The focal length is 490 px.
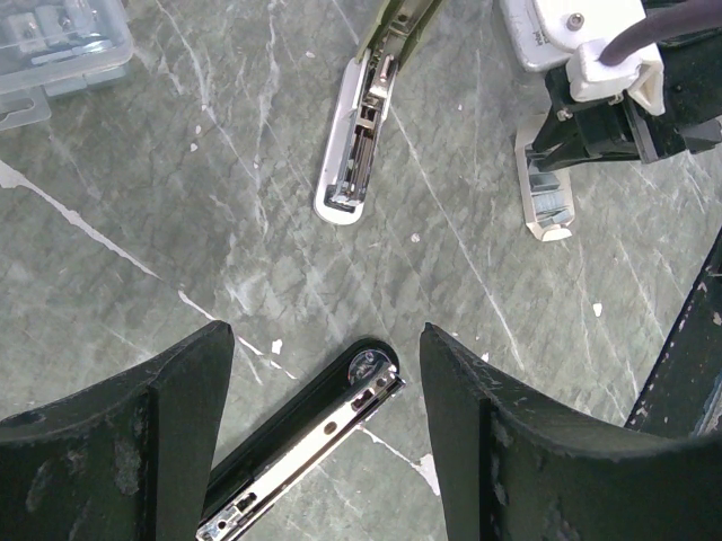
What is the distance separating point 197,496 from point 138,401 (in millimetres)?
44

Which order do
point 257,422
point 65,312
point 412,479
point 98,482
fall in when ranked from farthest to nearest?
1. point 412,479
2. point 257,422
3. point 65,312
4. point 98,482

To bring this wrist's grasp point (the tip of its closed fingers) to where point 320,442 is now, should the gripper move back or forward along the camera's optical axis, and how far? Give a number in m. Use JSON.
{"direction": "forward", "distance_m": 0.110}

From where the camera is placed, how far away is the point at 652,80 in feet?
0.682

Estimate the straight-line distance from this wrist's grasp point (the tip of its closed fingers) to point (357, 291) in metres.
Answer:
0.152

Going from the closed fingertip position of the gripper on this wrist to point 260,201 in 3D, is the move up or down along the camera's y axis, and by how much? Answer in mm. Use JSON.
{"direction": "up", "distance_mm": 59}

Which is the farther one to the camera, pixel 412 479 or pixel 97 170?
pixel 412 479

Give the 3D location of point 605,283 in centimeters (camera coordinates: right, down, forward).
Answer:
(18.6, 1.0, 37.6)

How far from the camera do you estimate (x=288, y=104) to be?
29.1cm

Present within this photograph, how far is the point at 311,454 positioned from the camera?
0.844 feet

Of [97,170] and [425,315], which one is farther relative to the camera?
[425,315]

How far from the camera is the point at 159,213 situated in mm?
261

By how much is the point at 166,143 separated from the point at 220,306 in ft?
0.309

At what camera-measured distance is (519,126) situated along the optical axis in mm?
354

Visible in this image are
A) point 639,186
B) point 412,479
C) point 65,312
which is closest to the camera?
point 65,312

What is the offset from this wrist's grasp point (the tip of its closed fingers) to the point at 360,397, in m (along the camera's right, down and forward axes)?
(0.011, 0.053, 0.124)

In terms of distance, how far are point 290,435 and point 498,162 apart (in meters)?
0.229

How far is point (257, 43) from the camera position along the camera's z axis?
0.939 feet

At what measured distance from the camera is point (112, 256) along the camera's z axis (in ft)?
0.823

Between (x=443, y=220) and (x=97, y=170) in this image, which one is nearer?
(x=97, y=170)

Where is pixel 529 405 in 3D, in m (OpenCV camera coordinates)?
(0.029, 0.023, 0.085)

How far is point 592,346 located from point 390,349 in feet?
0.548

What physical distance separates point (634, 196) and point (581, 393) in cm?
16.3

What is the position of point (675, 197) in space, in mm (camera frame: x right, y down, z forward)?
(260, -60, 410)

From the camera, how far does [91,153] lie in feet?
0.820

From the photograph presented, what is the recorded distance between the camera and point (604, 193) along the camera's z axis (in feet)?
1.250

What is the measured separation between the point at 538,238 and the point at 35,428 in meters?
0.330
